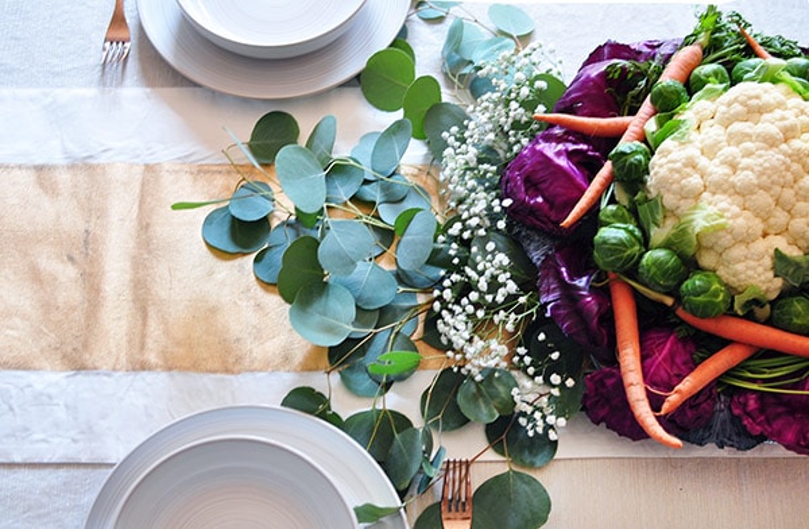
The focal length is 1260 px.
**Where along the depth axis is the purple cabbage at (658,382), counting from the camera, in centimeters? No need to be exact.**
99 cm.

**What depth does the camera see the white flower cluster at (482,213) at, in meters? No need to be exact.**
1.06 m.

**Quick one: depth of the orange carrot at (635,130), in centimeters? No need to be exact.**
103 cm.

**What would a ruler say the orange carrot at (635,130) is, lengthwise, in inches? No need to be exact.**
7 in.

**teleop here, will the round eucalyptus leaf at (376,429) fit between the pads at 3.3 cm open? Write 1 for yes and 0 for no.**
0

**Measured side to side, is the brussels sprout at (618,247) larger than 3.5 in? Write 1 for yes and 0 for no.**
0

